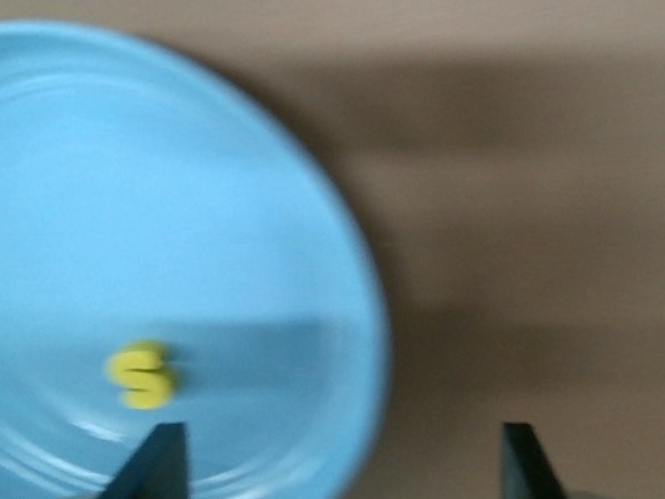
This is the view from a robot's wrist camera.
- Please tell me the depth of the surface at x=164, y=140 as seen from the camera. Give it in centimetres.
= 19.5
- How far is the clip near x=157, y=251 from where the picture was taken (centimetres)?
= No clip in this image
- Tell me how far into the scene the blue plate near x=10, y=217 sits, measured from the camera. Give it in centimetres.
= 21.7
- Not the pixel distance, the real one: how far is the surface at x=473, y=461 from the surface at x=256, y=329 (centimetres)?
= 9.4
